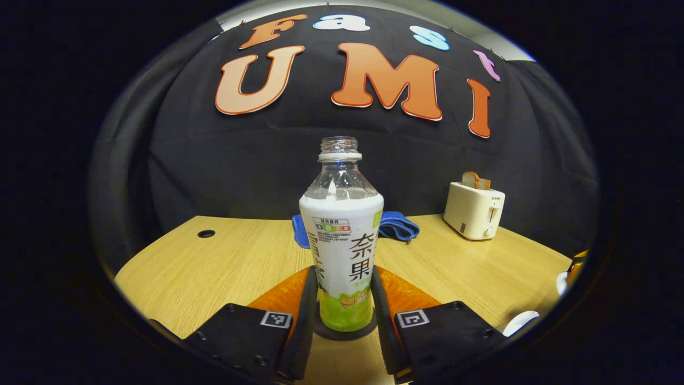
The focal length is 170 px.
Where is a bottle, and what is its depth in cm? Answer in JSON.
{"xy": [340, 202], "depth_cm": 8.8}
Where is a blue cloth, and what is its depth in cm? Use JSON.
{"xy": [399, 229], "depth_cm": 39.0}
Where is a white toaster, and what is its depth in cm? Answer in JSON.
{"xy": [473, 209], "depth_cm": 36.2}
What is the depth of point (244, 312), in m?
0.061
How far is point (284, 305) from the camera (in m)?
0.080
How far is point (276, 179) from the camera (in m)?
0.448
